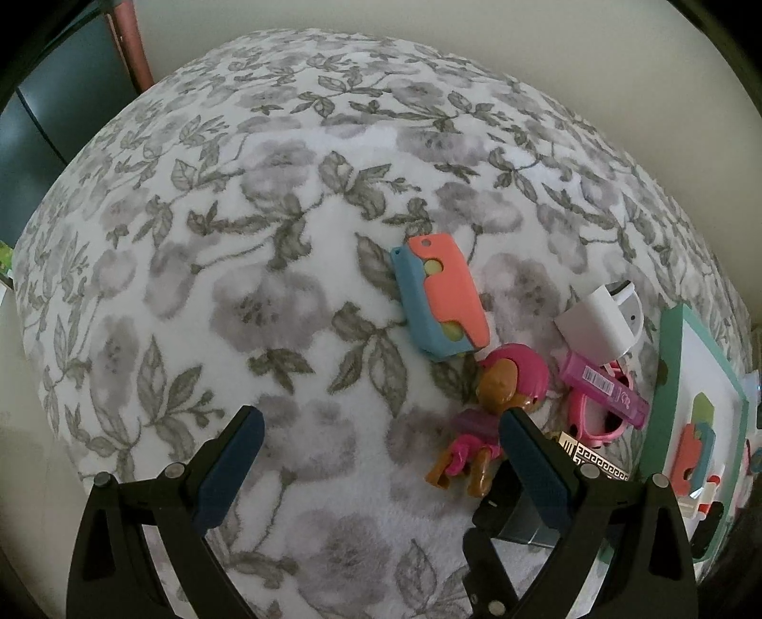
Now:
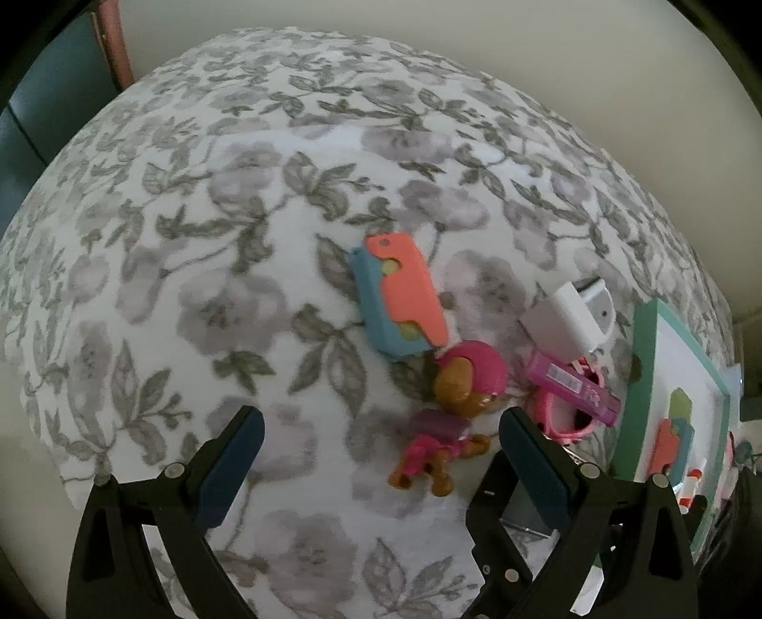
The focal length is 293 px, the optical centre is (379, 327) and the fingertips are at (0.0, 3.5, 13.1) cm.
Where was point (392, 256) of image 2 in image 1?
[434, 256]
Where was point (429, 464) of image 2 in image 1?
[468, 465]
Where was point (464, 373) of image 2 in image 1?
[509, 374]
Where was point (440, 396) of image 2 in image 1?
[483, 397]
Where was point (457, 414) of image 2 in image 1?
[498, 415]
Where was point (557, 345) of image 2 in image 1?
[591, 348]
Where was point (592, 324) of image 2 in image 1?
[624, 327]
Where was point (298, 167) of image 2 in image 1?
[334, 166]
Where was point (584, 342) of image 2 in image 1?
[617, 345]
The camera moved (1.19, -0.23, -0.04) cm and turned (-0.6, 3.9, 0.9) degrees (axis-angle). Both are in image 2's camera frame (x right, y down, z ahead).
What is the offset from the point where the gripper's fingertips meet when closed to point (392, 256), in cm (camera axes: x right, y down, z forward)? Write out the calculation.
In image 1: (434, 256)
Lens distortion: small
With the camera's turn undone = (434, 256) rotated by (0.6, -3.9, -0.9) degrees = (413, 253)
Parallax in x = 413 - 392 = 21 px
Pixels from centre = 413 - 379 = 34 px
Depth = (focal length * move right - pixels from centre * move ahead) / parallax = (293 * 1.19 - 34 * (-0.04)) / 21 = (348.67 - (-1.36)) / 21 = 350.03 / 21 = 16.7 cm
Right of the camera = (x - centre x) * depth / focal length = (392 - 379) * 16.7 / 293 = 0.7 cm
Down from the camera = (y - centre y) * depth / focal length = (256 - 327) * 16.7 / 293 = -4.0 cm
Offset = (right, down, depth) - fingertips = (0.7, -4.0, 16.7) - (0.0, 3.5, 13.1) = (0.7, -7.5, 3.6) cm
Would the fingertips close on that exact spot? no
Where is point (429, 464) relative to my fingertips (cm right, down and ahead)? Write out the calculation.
In image 1: (468, 465)
Lens distortion: too large to triangulate
Depth: about 12.4 cm
Right of the camera: about 2.3 cm
Down from the camera: about 6.4 cm
Offset = (right, down, depth) - fingertips = (2.3, 6.4, 12.4) - (0.0, 3.5, 13.1) = (2.3, 2.9, -0.7) cm
Would the fingertips close on that exact spot? no
